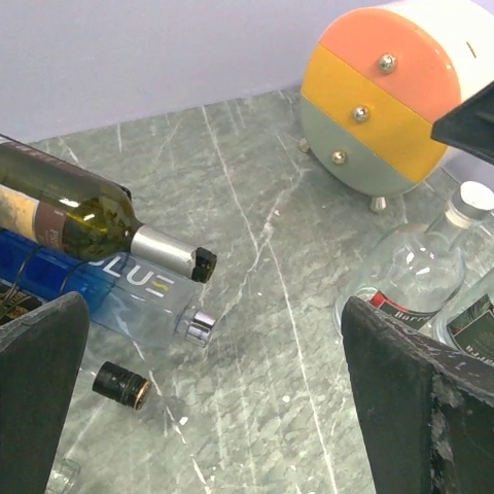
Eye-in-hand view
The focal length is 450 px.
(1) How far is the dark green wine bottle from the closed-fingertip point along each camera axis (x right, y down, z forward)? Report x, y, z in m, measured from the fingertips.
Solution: (-0.161, -0.066, 0.215)
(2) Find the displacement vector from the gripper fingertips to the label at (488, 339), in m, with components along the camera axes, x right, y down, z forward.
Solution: (0.283, 0.079, 0.325)
